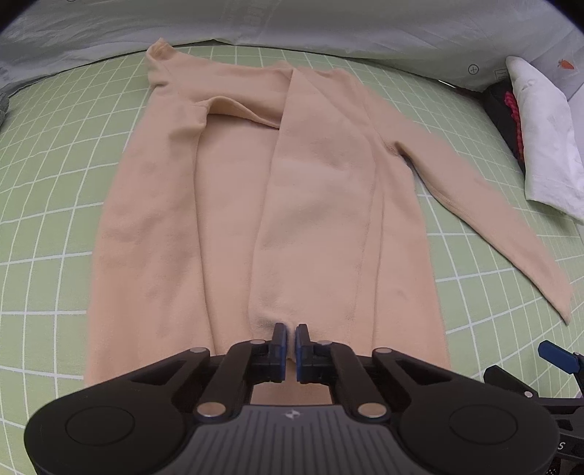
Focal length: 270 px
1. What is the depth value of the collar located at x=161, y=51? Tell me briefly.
Looking through the camera, the collar located at x=161, y=51 is about 22.9 centimeters away.
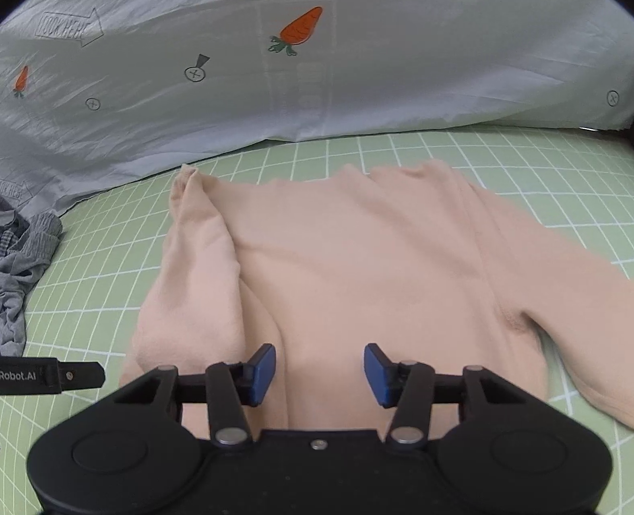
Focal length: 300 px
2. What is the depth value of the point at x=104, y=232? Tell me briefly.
Looking through the camera, the point at x=104, y=232 is about 34.7 centimeters away.
